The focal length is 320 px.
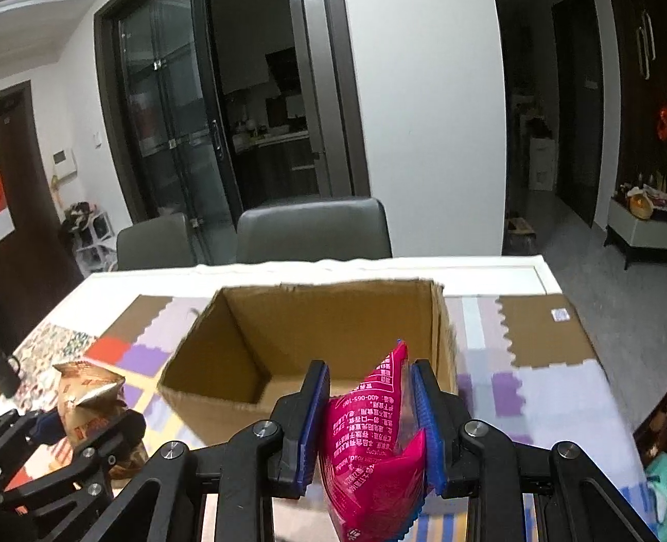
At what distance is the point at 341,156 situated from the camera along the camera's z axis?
4.638 ft

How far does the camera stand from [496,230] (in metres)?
1.273

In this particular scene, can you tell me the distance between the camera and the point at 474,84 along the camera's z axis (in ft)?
3.234

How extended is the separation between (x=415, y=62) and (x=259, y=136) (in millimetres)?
2833

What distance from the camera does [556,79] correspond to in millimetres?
2135

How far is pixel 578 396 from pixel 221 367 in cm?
41.3

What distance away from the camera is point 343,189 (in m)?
1.497

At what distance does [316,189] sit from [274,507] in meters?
3.358

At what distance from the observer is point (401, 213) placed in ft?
4.441

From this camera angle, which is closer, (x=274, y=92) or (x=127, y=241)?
(x=127, y=241)

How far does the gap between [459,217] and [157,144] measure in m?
1.720

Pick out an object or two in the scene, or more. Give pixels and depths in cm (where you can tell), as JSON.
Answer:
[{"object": "pink snack packet", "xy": [372, 465], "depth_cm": 7.2}, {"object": "black mug", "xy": [2, 374]}]

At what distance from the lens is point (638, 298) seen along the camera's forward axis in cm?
121.5

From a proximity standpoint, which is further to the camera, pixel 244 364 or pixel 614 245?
pixel 614 245

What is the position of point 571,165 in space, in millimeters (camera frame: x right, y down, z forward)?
(2232, -1054, 2287)

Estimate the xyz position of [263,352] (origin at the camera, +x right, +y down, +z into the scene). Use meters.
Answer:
(-0.087, 0.099, 0.377)

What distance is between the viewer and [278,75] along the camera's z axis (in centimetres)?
307.8

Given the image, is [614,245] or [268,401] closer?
[268,401]
